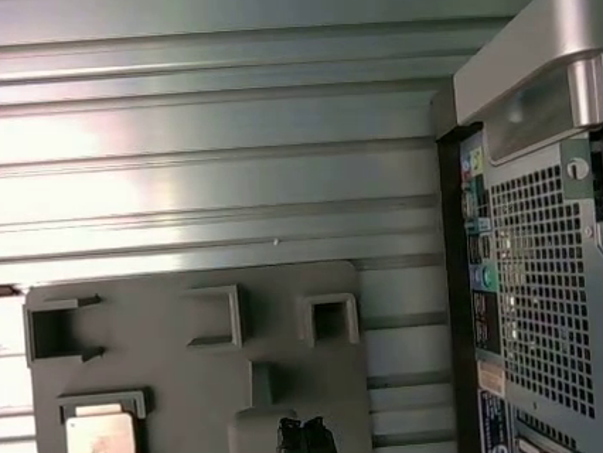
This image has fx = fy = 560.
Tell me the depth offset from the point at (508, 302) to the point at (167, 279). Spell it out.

two inches

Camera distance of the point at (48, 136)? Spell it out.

fifteen inches

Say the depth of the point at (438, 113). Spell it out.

fourteen inches

